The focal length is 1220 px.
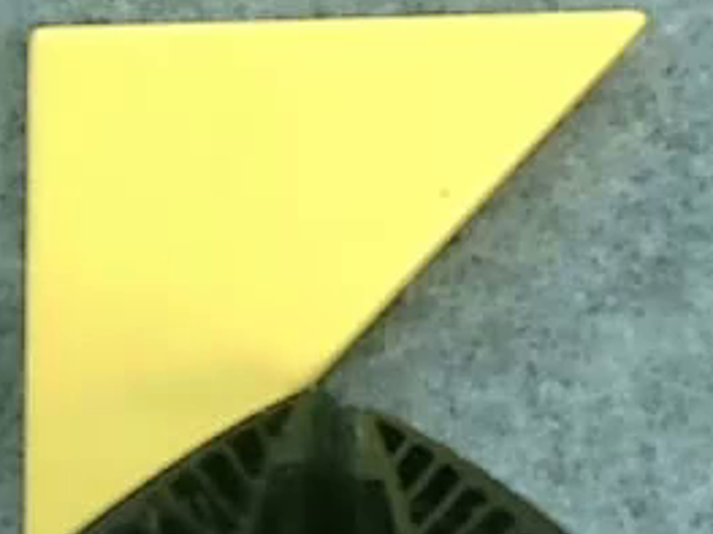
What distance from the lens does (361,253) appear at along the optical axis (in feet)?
0.422

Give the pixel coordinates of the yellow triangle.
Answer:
(226, 212)

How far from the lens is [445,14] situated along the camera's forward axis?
144 mm

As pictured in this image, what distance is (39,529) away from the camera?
12.9 cm

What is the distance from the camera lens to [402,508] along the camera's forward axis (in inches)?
4.19

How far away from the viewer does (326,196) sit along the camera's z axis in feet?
0.425

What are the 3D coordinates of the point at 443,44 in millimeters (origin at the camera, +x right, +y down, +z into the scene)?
(10, -24, 133)

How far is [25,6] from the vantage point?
0.475ft

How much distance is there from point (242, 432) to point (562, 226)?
4.9 cm

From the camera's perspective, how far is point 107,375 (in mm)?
129

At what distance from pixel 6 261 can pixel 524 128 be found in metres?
0.061

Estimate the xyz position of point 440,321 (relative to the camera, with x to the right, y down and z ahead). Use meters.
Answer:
(0.010, 0.006, 0.141)

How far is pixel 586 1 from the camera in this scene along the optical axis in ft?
0.472

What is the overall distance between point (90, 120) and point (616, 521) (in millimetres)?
73

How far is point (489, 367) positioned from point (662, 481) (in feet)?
0.076
